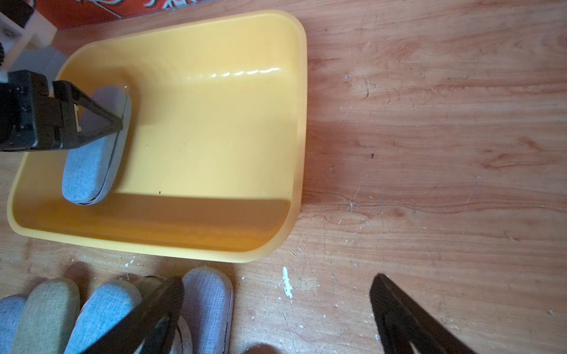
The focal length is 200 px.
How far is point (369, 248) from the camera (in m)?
0.203
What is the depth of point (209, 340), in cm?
18.7
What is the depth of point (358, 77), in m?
0.256
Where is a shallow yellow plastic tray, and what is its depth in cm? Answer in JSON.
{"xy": [203, 198], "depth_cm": 26.0}
